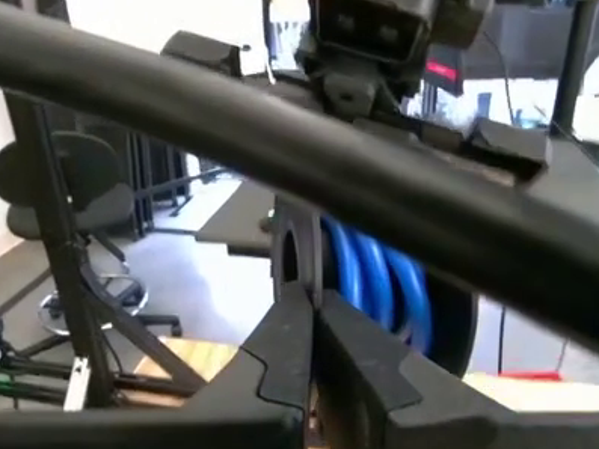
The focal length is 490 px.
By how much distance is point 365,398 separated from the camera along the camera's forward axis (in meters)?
0.064

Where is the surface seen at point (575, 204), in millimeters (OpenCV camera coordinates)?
(489, -36, 896)

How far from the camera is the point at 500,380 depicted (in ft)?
2.603

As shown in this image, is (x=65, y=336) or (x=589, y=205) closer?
(x=589, y=205)

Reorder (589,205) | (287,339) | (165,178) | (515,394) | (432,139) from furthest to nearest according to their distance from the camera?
1. (165,178)
2. (589,205)
3. (515,394)
4. (432,139)
5. (287,339)

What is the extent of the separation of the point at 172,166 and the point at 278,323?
3302 mm

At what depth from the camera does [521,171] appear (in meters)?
0.227

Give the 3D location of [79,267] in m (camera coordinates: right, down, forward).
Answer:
(-0.296, 0.058, 0.631)

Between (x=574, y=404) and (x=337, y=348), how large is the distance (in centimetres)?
81.9

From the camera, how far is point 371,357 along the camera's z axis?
71mm

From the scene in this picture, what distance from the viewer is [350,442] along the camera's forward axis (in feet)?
0.240

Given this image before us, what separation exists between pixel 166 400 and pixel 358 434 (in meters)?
0.757

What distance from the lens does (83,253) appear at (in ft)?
2.108

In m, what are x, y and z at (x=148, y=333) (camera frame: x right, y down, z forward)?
(-0.215, 0.155, 0.676)

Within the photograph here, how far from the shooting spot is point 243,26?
315.3 cm

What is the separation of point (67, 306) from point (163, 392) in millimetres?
214

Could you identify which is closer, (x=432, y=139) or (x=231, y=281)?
(x=432, y=139)

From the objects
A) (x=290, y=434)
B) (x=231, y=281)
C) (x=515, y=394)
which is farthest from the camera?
(x=231, y=281)

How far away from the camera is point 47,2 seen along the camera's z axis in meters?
2.361

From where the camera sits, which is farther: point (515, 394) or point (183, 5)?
point (183, 5)

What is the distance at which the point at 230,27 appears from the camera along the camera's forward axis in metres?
3.087

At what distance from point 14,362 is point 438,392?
94.0 cm

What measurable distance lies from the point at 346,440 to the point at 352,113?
0.564 ft
